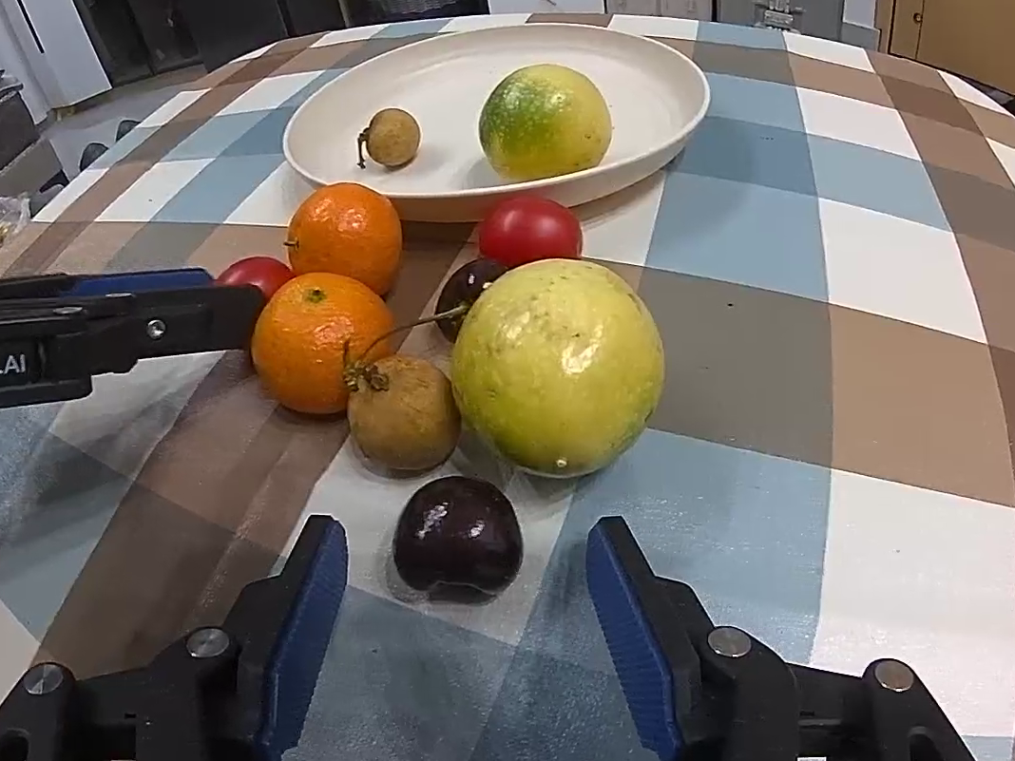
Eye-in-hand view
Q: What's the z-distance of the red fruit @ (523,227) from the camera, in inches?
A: 6.7
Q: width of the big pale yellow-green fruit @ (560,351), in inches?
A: 1.7
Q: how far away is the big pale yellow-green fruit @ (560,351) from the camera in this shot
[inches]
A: 4.4
